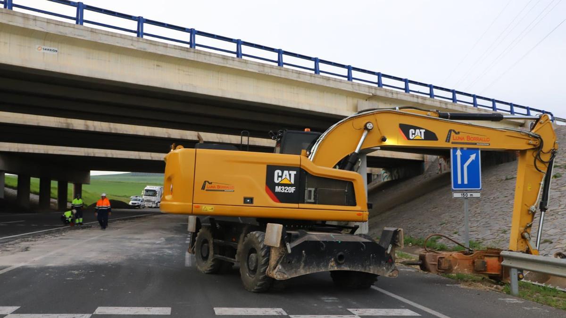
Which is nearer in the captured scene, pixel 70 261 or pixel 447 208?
pixel 70 261

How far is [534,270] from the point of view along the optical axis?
26.4 ft

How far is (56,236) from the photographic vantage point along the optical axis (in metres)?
18.2

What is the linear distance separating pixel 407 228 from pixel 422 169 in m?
18.6

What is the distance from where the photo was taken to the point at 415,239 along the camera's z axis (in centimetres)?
1875

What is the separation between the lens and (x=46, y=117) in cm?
2725

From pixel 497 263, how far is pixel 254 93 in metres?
13.7

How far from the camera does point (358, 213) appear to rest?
891 cm

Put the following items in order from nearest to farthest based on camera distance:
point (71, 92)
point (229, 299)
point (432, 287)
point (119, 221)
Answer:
point (229, 299)
point (432, 287)
point (71, 92)
point (119, 221)

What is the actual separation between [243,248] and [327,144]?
2.47 metres

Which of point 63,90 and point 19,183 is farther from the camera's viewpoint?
point 19,183

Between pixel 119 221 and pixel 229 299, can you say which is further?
pixel 119 221

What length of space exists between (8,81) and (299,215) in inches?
575

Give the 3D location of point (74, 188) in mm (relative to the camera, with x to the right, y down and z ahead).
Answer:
(-28493, 4066, 67312)

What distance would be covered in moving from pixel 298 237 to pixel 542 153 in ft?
18.7

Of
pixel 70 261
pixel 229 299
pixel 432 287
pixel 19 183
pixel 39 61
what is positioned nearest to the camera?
pixel 229 299

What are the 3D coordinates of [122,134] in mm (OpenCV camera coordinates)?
(-9437, -1441, 28906)

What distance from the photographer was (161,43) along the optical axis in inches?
729

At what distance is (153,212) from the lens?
50.5m

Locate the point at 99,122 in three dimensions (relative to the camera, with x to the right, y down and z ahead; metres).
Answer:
(-10.60, -2.10, 28.47)

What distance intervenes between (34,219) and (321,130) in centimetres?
1811

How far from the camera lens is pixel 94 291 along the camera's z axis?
7863 millimetres

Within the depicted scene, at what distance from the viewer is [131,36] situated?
17859mm
